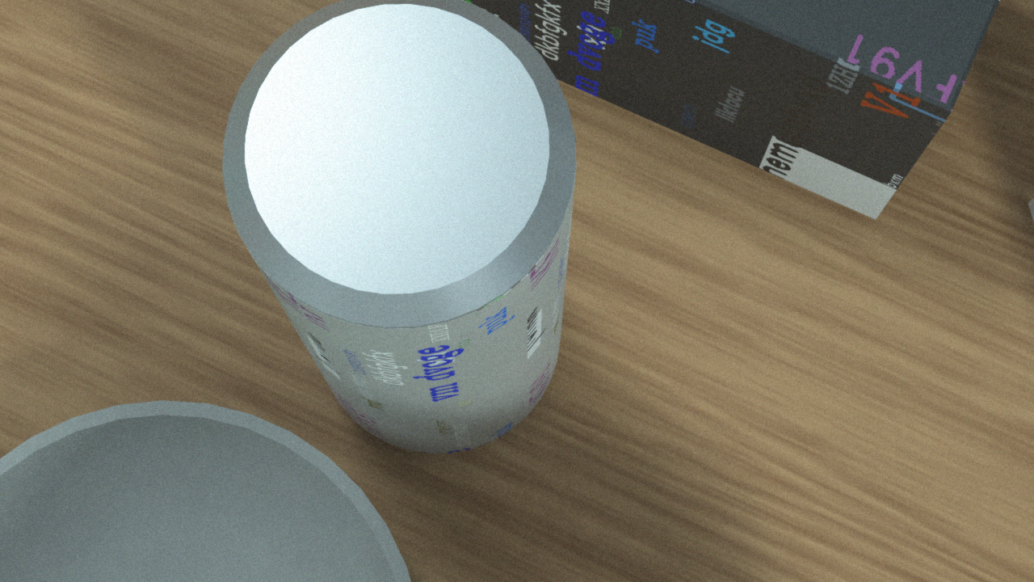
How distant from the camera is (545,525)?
377 mm

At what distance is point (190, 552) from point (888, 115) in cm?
17.1

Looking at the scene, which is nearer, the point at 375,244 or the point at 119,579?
the point at 375,244

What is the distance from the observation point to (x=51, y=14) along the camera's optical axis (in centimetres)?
40.5

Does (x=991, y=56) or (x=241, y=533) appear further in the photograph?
(x=991, y=56)

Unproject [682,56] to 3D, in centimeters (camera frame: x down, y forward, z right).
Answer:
(-4.8, 35.5, 3.4)

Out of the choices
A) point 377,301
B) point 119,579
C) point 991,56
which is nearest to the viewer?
point 377,301

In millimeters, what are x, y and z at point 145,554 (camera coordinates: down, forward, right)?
(56, 372, -79)

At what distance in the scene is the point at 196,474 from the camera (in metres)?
0.37

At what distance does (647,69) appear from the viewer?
370 mm

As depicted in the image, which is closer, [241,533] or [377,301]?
[377,301]

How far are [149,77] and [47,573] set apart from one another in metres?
0.12

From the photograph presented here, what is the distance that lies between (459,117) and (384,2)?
0.86 inches

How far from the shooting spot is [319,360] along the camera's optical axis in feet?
1.03

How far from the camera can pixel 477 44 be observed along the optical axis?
26.0 centimetres

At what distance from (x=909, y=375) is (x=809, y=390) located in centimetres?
2.2

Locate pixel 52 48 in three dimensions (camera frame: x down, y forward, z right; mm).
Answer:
(-56, 403, -108)

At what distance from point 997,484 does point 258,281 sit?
16.9 centimetres

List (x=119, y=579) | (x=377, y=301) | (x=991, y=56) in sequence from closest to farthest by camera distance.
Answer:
(x=377, y=301)
(x=119, y=579)
(x=991, y=56)

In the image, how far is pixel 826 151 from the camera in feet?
1.21

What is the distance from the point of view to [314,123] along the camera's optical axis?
25.7 cm

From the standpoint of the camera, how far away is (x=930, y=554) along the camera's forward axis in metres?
0.38

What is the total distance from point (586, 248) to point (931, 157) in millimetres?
82
